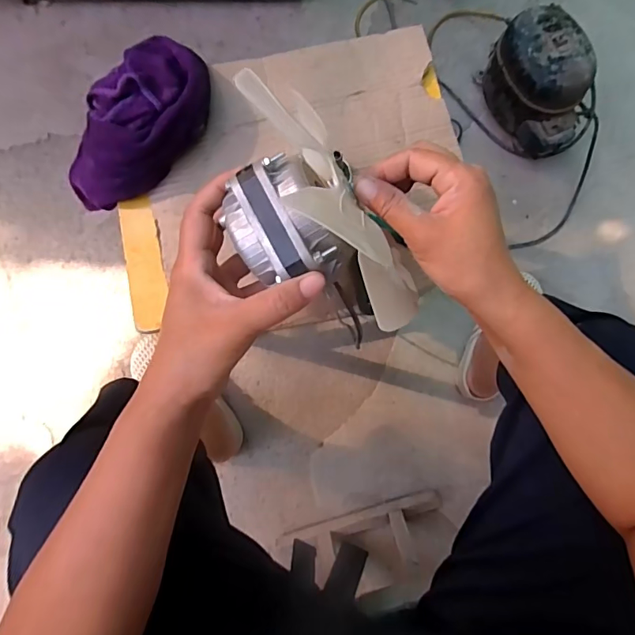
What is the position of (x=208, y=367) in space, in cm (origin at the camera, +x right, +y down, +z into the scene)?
(-6.5, 2.9, 28.6)

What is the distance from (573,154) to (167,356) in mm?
860

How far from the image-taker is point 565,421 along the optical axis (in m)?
0.314

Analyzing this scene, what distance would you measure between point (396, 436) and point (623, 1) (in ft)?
3.314

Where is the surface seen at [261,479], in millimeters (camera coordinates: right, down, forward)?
(-95, 284, 845)

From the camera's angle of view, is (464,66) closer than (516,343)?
No

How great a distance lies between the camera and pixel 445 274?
0.286 m

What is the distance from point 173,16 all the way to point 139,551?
0.982 m

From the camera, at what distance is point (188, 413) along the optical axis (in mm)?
303

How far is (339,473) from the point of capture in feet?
2.753

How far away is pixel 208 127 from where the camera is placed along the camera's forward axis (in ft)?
1.468

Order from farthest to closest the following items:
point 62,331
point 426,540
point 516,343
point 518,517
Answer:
point 62,331 → point 426,540 → point 518,517 → point 516,343

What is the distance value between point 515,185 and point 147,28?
2.633ft

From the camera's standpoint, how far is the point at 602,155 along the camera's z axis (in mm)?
850

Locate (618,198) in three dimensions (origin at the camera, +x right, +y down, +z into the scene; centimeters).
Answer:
(59.1, -23.3, 84.3)

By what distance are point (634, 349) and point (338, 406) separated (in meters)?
0.536

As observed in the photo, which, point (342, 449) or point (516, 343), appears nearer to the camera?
point (516, 343)

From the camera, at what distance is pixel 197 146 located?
44.4 cm

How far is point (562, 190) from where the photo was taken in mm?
857

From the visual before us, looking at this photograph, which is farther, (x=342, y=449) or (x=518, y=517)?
(x=342, y=449)

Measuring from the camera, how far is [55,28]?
3.042 feet

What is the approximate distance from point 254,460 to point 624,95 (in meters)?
1.013

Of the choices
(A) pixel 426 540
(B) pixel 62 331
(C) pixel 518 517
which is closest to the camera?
(C) pixel 518 517
